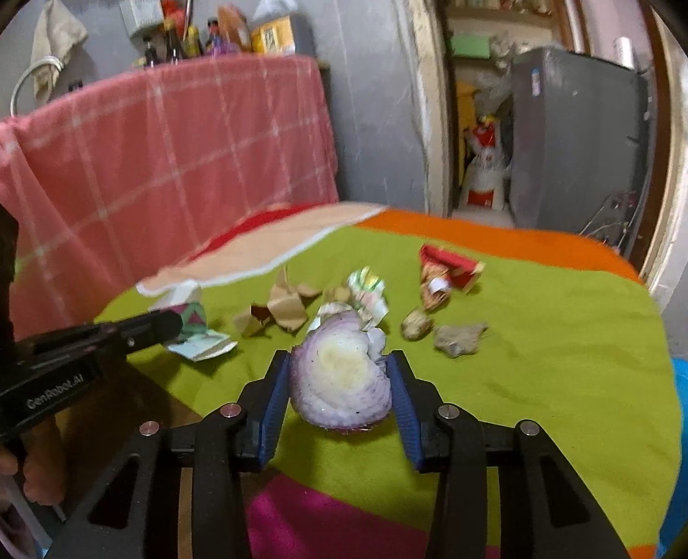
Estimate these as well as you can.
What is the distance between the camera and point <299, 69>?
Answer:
0.419 m
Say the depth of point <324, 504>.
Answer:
0.090 m
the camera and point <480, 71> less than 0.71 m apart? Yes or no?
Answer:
no
